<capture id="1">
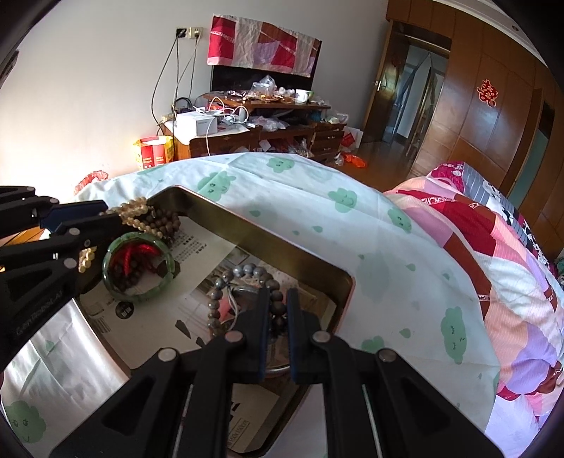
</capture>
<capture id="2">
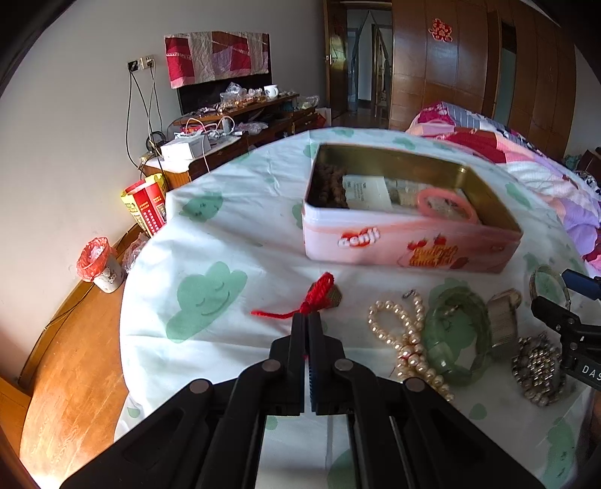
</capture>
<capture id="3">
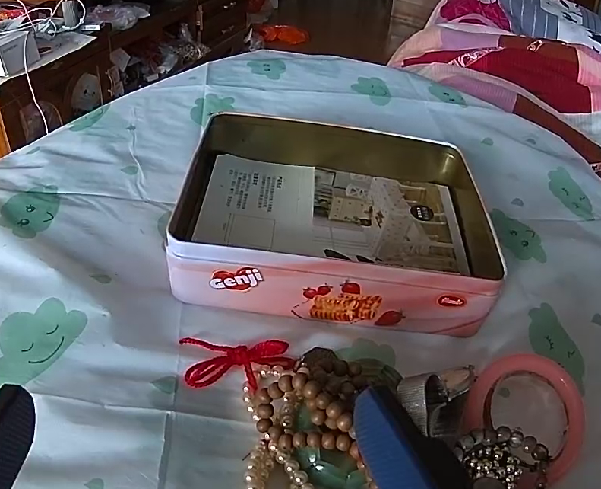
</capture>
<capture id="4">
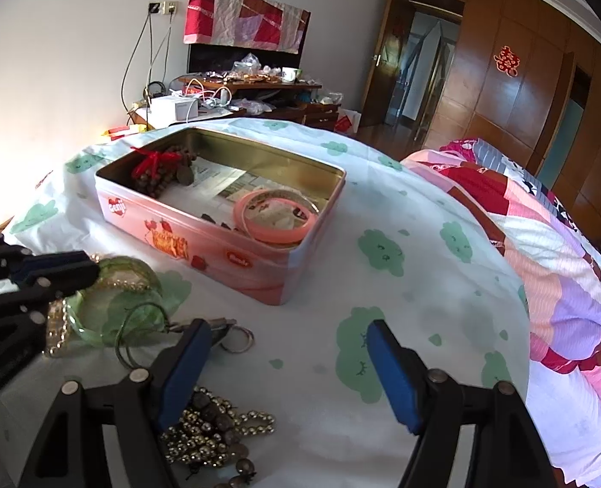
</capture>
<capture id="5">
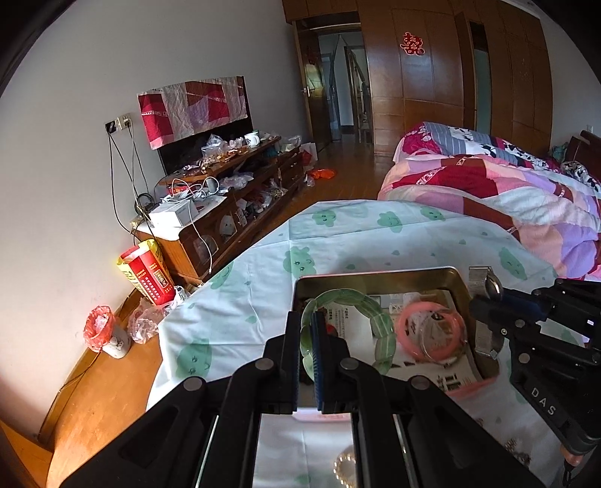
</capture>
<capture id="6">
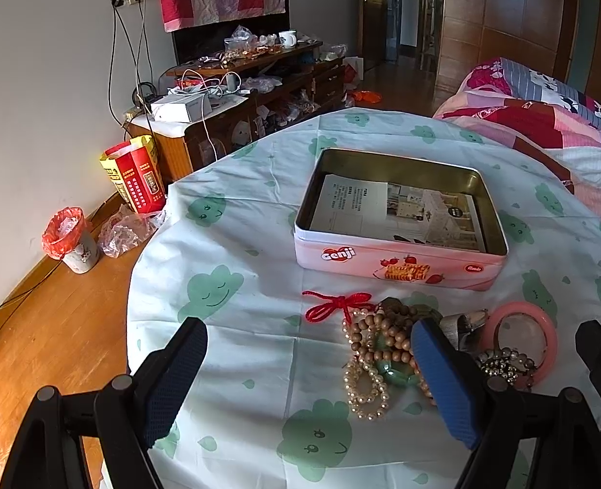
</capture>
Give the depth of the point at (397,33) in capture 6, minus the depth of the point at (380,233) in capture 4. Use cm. 321.0 centimetres
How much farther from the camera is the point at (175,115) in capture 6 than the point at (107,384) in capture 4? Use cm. 90.4 centimetres
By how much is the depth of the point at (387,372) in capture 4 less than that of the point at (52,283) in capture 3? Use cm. 16.7 centimetres
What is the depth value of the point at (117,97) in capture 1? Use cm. 79.2 centimetres
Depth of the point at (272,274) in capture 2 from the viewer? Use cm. 15.9 centimetres
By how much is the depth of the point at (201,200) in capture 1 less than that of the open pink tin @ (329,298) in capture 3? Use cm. 6.4 centimetres
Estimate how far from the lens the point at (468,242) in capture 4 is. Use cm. 27.8 centimetres
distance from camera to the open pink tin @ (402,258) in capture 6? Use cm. 24.5 centimetres
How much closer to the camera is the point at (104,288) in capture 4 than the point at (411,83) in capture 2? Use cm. 186.9 centimetres
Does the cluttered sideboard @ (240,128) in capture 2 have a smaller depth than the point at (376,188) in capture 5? yep
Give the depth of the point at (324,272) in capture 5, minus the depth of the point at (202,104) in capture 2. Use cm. -78.0 centimetres
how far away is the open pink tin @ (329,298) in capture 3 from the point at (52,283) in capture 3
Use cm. 16.1 centimetres
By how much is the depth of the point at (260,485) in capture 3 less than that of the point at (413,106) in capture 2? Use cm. 202.8 centimetres
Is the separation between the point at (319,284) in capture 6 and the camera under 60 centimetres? yep
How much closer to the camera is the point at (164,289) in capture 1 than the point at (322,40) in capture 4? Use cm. 158.5 centimetres
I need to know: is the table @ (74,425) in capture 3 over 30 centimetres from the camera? nope
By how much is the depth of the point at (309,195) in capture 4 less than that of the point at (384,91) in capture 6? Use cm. 219.1 centimetres
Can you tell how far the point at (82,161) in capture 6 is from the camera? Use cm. 107.5 centimetres
